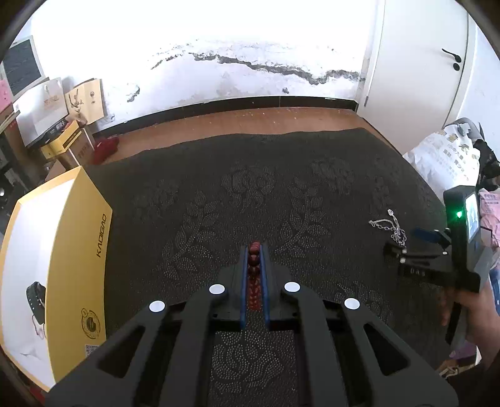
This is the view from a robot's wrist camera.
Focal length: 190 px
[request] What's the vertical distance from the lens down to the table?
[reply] 8.9 in
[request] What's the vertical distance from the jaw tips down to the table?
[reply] 4.0 in
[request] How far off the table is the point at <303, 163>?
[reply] 0.0 in
